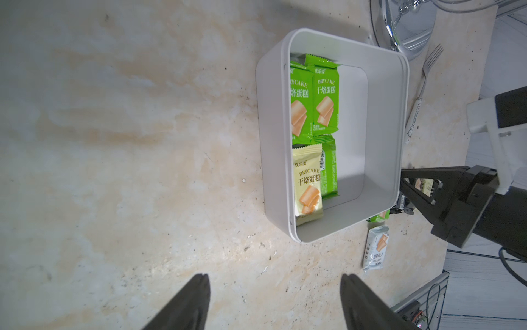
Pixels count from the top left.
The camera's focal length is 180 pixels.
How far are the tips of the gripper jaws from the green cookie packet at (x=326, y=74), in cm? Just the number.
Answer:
20.0
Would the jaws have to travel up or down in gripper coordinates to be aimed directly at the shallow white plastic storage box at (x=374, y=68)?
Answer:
up
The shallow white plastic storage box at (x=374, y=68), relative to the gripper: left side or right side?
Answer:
right
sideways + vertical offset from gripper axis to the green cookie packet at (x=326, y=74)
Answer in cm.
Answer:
6.7 to the right; 8.5 up
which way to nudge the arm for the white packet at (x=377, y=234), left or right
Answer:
right
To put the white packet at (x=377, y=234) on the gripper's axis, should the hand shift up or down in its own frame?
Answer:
down
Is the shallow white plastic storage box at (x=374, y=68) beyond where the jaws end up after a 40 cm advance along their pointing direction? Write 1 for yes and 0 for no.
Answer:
0
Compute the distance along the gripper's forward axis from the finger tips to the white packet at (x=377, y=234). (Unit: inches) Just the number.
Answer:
7.4
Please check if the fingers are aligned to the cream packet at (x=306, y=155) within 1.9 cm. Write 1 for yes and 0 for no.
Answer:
0
